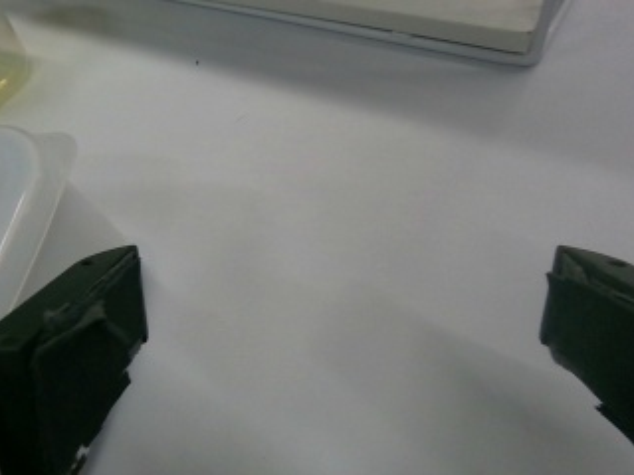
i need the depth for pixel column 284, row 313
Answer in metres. Roughly 0.144 metres.
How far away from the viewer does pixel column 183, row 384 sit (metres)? Roughly 0.137 metres.
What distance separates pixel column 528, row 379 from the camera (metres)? Roughly 0.120 metres.
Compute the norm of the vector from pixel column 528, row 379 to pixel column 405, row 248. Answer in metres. Roughly 0.053 metres.
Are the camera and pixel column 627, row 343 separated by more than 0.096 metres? No.
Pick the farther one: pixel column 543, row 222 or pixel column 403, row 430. Pixel column 543, row 222.
